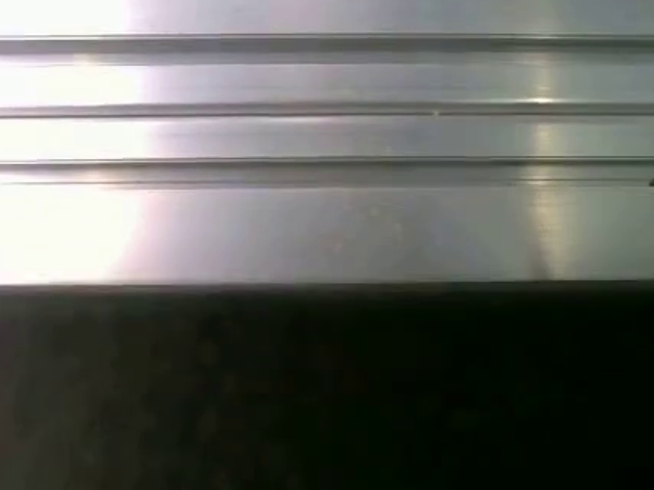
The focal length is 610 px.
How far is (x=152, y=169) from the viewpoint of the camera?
20.1 cm

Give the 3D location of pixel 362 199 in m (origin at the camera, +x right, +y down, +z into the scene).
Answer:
(0.012, -0.015, 0.203)

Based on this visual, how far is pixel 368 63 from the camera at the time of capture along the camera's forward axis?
0.200m

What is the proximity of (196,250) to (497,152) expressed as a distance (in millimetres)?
105

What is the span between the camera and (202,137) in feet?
0.656

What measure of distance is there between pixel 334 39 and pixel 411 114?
3.5 cm

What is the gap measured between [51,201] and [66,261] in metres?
0.020

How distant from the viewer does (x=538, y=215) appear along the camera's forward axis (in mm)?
202

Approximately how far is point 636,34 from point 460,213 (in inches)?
3.28

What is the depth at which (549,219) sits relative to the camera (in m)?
0.202

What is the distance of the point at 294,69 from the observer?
200mm

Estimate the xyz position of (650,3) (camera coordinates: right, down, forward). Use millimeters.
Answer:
(107, -80, 198)

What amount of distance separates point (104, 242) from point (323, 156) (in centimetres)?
7.7

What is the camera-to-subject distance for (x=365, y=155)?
200 mm

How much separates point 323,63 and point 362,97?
0.055ft

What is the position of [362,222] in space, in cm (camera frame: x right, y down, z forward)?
(1.2, -0.7, 20.3)

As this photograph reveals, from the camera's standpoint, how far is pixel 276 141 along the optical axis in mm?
200

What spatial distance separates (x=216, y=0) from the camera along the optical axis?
0.198 m
